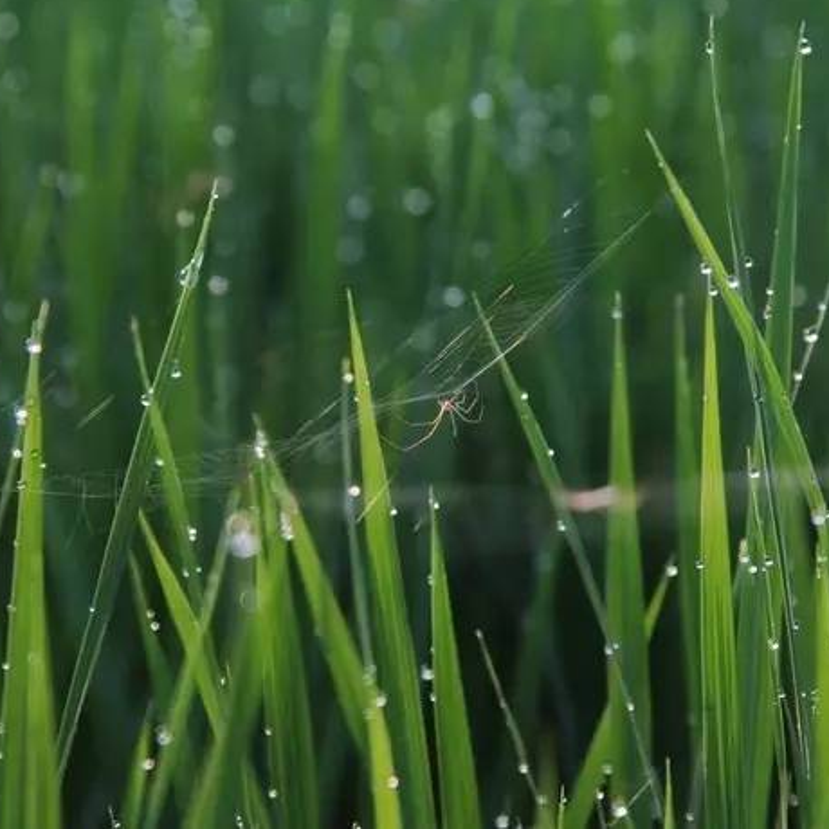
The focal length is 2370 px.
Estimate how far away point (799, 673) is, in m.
0.57
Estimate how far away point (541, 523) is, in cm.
63.8
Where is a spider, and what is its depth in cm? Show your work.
Position in the image: (451, 411)
Opposite edges: (402, 449), (480, 393)
Apparent size = sqrt((480 - 402)**2 + (449 - 393)**2) = 96 px
Real size ~ 2.5 cm
Depth = focal length * real size / apparent size = 2370 * 2.5 / 96 = 61.7 cm
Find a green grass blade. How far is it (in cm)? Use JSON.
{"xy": [783, 426], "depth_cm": 55.7}
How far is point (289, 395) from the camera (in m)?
0.64
